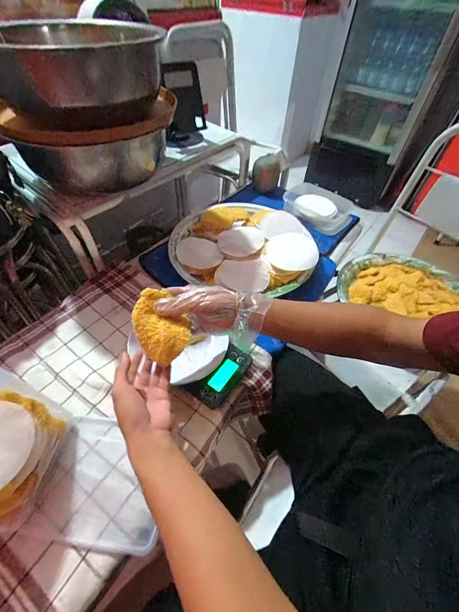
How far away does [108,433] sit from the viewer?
457mm

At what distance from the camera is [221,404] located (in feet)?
1.641

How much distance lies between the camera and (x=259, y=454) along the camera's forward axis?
2.970 feet

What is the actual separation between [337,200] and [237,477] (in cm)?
121.6

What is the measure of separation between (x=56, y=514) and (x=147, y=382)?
8.33 inches

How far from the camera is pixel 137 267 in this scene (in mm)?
697

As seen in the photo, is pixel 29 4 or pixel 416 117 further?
pixel 416 117

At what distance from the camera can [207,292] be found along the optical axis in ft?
1.372

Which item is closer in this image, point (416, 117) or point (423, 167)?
point (423, 167)

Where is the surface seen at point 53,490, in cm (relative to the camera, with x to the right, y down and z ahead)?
(-25.8, 27.2, 40.3)

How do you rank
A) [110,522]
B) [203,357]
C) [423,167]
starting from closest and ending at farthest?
[110,522], [203,357], [423,167]

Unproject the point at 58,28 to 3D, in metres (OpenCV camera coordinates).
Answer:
(-0.353, -0.573, 0.567)

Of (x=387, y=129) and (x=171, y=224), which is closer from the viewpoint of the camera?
(x=171, y=224)

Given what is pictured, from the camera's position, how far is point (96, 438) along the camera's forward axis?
1.479ft

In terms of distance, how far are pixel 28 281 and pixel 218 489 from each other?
31.59 inches

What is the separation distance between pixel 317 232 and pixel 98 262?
0.613 m

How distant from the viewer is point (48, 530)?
37.2cm

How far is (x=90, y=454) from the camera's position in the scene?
1.427ft

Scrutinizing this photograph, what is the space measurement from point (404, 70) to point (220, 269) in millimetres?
1684

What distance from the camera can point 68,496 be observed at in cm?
39.8

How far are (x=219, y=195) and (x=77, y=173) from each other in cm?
122.9

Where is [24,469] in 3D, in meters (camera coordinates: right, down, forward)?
(-0.268, 0.213, 0.358)

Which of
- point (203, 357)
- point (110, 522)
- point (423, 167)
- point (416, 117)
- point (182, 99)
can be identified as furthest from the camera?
point (416, 117)
